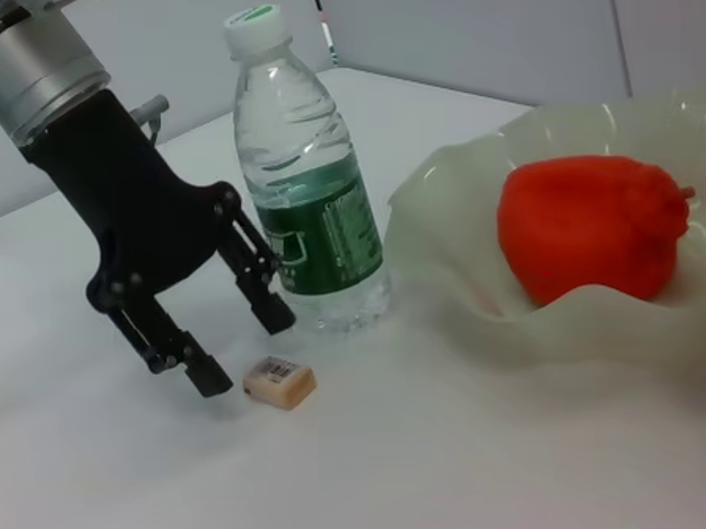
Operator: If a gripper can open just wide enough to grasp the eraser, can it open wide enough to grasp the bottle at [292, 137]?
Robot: no
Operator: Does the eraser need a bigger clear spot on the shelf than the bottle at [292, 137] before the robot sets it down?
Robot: no
